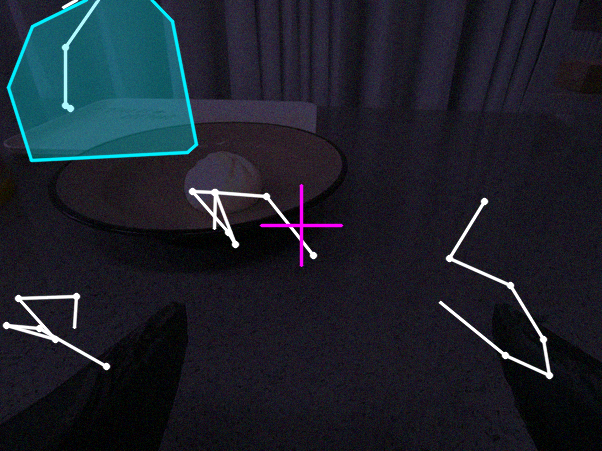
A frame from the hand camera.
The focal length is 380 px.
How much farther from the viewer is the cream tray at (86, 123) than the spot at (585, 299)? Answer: By about 33.6 centimetres.
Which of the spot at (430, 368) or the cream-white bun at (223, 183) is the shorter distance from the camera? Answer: It looks like the spot at (430, 368) is nearer.
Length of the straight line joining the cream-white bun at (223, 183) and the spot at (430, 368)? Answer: That's roughly 18.0 centimetres.
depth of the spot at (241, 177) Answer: It's 27.4 centimetres away.
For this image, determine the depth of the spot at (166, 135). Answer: Approximately 37.3 centimetres.
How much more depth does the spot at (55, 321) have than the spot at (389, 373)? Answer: The spot at (55, 321) is farther by 2.9 centimetres.
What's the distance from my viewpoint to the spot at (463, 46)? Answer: 63.6 centimetres, roughly.
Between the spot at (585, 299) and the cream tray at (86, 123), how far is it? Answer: Best guess: 64.1 centimetres.
